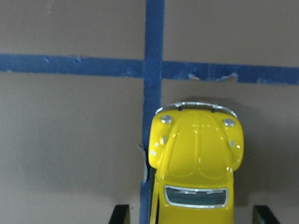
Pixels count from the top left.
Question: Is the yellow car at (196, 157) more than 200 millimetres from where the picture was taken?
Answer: No

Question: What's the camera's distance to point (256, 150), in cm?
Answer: About 16.9 centimetres

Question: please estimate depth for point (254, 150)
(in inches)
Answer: About 6.7 inches

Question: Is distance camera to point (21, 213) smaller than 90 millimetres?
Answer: No

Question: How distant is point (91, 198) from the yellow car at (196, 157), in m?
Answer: About 0.072 metres

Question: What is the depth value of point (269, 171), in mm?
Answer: About 170 millimetres

